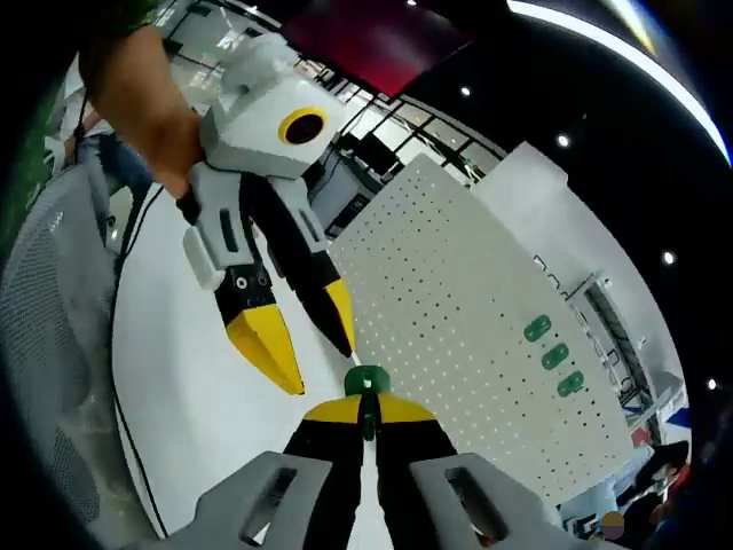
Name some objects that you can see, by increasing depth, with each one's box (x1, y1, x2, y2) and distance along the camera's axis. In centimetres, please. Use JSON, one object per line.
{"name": "white pegboard", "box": [330, 156, 632, 503], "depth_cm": 35.3}
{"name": "black monitor", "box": [336, 133, 360, 150], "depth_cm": 247.9}
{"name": "black monitor", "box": [355, 133, 399, 175], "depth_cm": 255.7}

